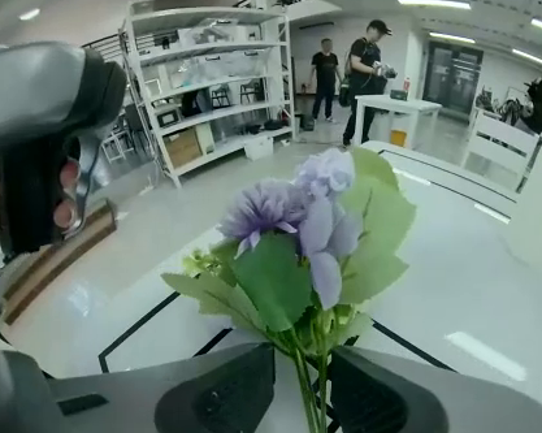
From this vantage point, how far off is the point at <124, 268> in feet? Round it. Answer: The point at <124, 268> lies at roughly 5 ft from the camera.
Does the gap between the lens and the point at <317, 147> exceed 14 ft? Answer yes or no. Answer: No.
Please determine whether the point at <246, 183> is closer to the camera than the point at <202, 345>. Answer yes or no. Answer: No.
